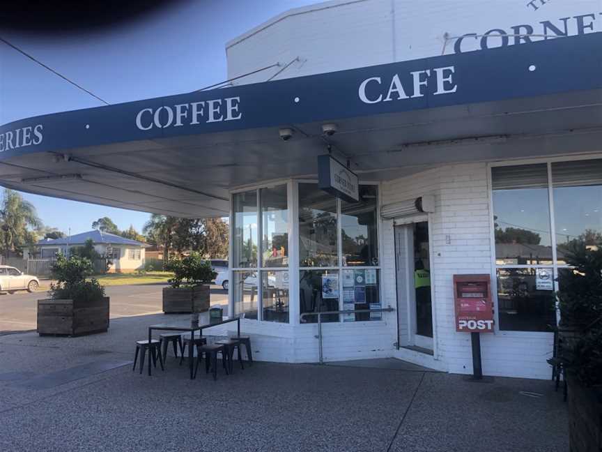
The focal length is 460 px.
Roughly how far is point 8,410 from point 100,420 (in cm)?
129

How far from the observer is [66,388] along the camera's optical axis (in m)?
6.20

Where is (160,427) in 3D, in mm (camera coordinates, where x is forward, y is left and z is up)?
(4680, 1443, -2073)

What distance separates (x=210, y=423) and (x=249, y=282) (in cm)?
369

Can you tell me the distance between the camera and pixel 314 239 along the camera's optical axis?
7910mm

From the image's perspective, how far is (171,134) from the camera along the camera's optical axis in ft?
17.6

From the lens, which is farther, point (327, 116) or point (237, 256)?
point (237, 256)

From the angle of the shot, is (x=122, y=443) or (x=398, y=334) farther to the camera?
(x=398, y=334)

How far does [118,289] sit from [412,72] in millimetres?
23876

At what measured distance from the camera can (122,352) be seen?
862 centimetres

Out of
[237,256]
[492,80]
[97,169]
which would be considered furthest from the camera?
[237,256]

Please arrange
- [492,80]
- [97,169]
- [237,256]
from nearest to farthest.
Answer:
[492,80], [97,169], [237,256]

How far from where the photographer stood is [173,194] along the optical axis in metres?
9.55

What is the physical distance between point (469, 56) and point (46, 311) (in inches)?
404

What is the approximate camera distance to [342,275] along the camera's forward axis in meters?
7.88

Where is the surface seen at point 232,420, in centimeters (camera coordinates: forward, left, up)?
(486, 73, -208)

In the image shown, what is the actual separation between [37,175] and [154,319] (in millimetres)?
6471

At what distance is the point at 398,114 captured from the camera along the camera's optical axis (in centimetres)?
471

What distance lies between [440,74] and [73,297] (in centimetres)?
953

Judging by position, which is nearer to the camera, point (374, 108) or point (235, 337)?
point (374, 108)

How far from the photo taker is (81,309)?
10570 mm

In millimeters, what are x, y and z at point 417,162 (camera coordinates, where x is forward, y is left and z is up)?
(6699, -1706, 938)

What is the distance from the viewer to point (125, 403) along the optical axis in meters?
5.52
